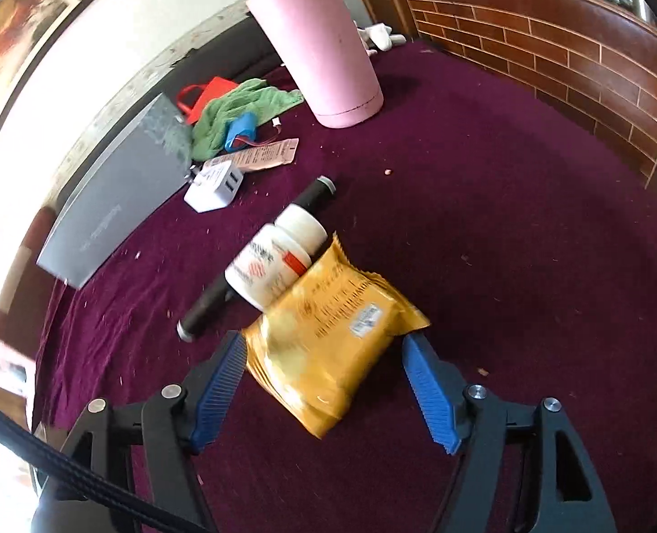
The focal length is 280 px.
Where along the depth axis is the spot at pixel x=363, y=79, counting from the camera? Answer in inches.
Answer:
About 7.5 inches.
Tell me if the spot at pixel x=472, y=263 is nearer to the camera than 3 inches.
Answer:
No.
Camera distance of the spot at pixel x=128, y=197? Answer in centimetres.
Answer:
About 26.5 centimetres.
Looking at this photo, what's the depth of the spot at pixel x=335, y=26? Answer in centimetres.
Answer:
About 14.7 centimetres.
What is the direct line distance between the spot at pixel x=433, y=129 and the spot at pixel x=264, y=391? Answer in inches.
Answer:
About 8.2 inches.
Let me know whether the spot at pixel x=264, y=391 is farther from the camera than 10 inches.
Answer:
No.
